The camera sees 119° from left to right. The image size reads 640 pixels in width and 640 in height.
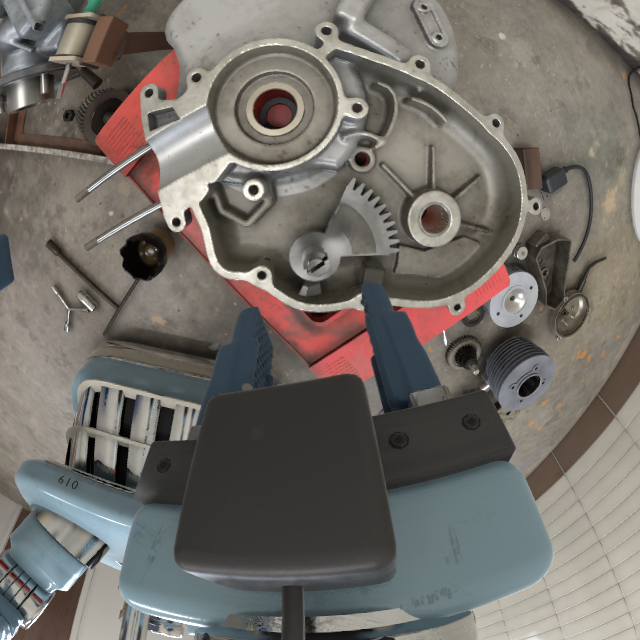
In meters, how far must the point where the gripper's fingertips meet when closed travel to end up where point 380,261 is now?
0.134

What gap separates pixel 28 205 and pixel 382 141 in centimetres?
69.8

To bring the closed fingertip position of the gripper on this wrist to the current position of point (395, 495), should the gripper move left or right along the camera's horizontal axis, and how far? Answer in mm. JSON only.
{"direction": "right", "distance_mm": 18}

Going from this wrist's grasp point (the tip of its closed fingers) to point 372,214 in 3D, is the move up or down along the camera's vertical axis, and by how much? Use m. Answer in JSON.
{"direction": "up", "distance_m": 0.083}

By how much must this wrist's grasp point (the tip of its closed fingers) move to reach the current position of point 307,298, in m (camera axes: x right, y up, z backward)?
(-0.008, 0.017, -0.097)

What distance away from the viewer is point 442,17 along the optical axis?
0.157 meters

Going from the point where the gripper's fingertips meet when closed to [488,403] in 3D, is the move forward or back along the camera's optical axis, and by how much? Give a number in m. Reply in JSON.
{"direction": "back", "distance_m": 0.092}

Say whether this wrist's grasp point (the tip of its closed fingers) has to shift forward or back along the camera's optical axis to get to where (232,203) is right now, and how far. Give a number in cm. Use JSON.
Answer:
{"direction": "forward", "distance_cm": 7.3}

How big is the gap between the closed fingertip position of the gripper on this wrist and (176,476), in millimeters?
106

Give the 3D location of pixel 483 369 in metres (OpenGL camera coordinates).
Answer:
(0.387, -0.117, -0.654)

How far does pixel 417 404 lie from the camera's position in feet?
0.267

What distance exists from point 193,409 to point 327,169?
1.315 ft

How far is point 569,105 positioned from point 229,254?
677 mm

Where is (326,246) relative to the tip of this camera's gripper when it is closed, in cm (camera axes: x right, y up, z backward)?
(0.8, 5.9, -8.8)

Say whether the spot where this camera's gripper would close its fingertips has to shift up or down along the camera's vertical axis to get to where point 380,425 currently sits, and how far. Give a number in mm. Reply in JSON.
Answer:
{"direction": "down", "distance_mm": 26}

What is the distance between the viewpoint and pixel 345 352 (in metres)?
0.364

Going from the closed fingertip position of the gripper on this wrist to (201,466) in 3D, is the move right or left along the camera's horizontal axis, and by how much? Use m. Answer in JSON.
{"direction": "left", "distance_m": 0.016}

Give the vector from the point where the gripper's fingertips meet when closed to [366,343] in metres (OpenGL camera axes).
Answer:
(0.057, -0.029, -0.200)

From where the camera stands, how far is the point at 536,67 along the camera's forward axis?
326 mm

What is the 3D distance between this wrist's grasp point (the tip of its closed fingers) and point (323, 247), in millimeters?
105
